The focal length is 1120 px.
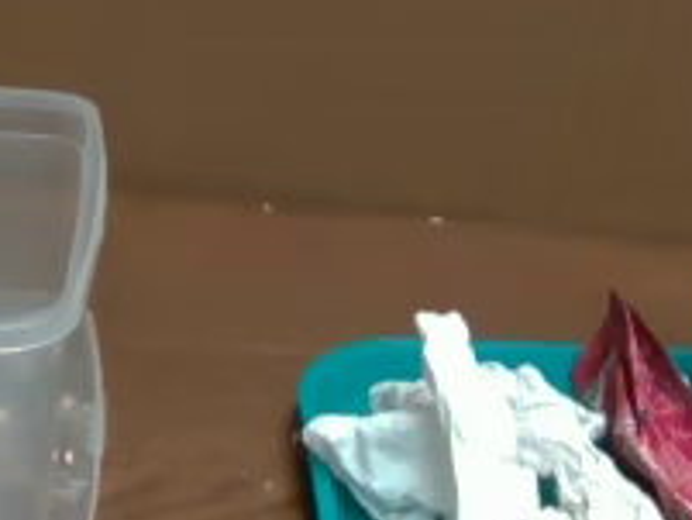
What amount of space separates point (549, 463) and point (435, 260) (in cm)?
23.1

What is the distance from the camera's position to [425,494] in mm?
355

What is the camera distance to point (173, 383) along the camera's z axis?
448mm

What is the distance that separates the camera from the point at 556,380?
46.1 centimetres

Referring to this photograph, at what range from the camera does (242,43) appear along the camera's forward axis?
1.906 feet

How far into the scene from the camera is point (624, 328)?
440mm

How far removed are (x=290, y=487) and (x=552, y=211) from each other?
11.64 inches

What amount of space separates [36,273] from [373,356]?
0.14 meters

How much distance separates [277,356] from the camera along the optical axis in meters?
0.48

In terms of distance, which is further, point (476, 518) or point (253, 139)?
point (253, 139)

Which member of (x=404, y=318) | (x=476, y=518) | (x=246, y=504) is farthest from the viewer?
(x=404, y=318)

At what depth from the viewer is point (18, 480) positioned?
293 mm

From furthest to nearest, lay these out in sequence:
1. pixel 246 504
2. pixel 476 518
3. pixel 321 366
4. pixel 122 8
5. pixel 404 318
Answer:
pixel 122 8 > pixel 404 318 > pixel 321 366 > pixel 246 504 > pixel 476 518

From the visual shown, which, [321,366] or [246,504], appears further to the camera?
[321,366]

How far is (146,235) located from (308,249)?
8.2 cm

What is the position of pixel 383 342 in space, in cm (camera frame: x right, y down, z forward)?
(1.5, 3.5, 46.2)

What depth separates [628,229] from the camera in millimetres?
646

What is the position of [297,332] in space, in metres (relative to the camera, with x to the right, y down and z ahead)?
(-0.022, 0.033, 0.500)

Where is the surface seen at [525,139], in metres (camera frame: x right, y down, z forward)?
(0.096, -0.064, 0.616)

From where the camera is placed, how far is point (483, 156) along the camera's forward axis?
620mm

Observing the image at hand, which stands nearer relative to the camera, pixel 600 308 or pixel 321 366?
pixel 321 366

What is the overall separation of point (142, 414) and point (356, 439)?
0.326 ft

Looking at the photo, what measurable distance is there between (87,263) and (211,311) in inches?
8.09
